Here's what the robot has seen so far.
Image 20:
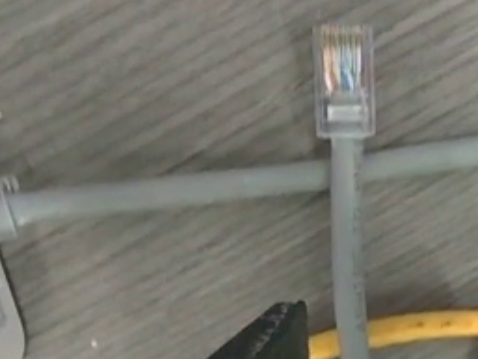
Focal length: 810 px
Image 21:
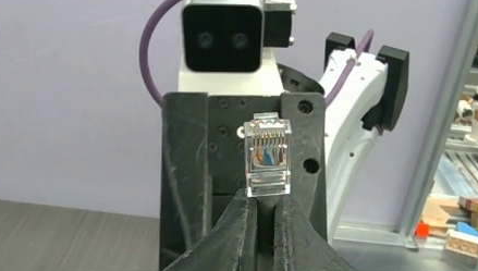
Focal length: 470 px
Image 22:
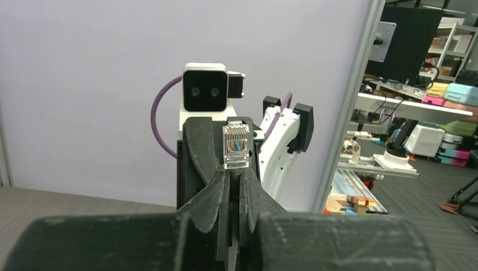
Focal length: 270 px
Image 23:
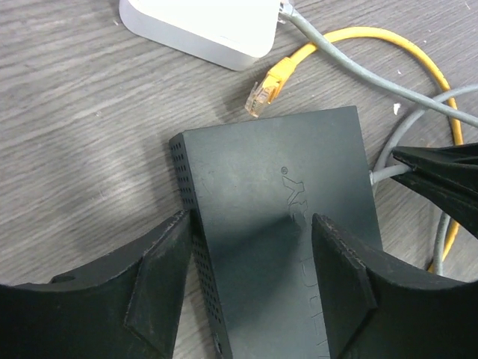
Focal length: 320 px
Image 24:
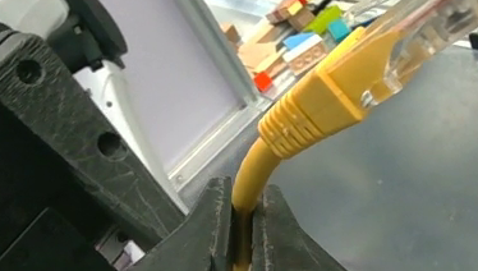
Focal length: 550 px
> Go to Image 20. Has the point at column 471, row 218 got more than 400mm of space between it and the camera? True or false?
false
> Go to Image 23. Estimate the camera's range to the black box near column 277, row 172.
150mm
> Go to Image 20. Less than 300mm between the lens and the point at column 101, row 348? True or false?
true
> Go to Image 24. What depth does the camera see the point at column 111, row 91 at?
499mm
